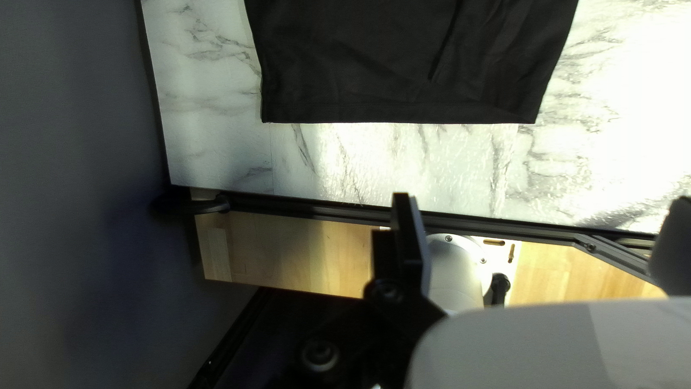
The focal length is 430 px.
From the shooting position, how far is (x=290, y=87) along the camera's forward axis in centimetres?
53.9

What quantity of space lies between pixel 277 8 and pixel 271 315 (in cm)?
66.8

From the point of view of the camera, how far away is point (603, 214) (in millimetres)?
515

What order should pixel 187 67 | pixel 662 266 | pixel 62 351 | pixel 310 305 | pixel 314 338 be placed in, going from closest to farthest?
pixel 314 338
pixel 662 266
pixel 62 351
pixel 187 67
pixel 310 305

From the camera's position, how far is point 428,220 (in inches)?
22.48

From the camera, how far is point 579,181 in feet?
1.660

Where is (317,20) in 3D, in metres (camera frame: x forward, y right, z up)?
(0.502, -0.032, 0.200)

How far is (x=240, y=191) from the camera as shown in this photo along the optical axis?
2.020 ft

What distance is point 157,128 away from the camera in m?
0.605

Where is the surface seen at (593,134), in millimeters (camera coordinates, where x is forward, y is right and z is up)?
(483, 282, 68)

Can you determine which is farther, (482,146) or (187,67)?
(187,67)

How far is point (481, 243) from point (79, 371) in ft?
1.729

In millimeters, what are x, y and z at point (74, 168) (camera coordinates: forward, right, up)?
(483, -300, 28)

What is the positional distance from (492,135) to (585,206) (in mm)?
147

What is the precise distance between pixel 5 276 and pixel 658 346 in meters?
0.518

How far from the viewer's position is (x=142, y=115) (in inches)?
22.84

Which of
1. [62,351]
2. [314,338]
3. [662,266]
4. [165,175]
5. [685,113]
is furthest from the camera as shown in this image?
[165,175]

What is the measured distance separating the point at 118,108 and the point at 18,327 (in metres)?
0.266

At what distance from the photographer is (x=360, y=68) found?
0.512 metres

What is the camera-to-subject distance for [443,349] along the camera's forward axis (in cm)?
7.0

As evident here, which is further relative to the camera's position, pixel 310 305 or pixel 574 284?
pixel 310 305

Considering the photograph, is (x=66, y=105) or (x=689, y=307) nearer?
(x=689, y=307)

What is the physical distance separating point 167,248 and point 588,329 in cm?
66.9
